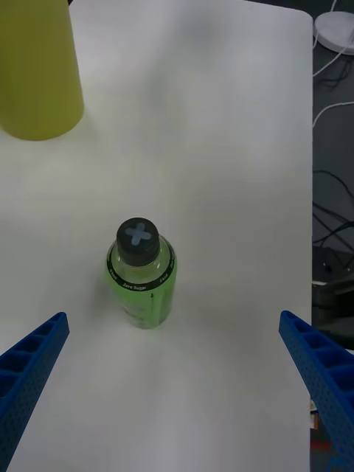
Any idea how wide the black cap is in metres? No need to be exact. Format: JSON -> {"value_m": 0.03}
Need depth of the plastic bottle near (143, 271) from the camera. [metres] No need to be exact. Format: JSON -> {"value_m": 0.22}
